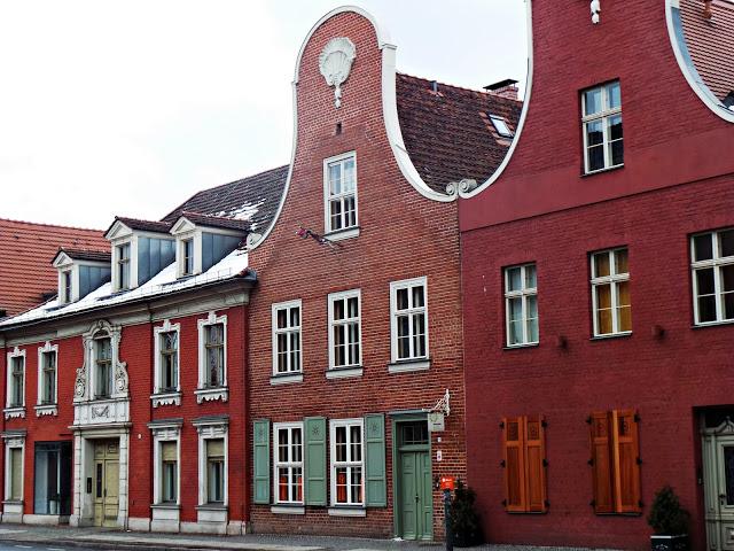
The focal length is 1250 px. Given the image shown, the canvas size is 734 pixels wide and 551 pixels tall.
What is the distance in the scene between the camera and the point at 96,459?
38.6m

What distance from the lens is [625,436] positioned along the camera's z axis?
23156 mm

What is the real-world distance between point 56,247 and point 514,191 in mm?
28458

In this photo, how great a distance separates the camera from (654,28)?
2336 centimetres

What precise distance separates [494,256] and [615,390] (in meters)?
4.14

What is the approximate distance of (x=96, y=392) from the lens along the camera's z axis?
126ft

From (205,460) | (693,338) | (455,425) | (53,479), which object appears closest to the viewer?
(693,338)

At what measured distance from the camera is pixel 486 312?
26.1m

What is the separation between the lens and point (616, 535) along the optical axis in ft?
75.5

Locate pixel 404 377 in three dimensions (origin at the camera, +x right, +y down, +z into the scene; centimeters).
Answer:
(84, 228, 2806)

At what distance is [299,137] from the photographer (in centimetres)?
3189

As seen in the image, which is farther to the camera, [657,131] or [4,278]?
[4,278]

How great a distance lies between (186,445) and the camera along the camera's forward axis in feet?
113

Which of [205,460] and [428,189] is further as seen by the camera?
[205,460]

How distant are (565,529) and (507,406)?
2.82 metres

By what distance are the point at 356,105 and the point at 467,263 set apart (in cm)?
576

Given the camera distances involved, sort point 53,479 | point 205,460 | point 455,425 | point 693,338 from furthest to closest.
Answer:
1. point 53,479
2. point 205,460
3. point 455,425
4. point 693,338

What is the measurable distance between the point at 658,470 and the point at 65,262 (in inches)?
981

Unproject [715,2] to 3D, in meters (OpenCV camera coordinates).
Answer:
(7.14, -5.59, 25.62)

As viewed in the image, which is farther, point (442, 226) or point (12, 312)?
point (12, 312)

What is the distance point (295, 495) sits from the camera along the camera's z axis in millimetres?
30984

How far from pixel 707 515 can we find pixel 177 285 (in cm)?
1810

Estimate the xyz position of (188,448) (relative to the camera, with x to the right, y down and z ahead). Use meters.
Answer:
(-4.90, 4.75, 34.34)
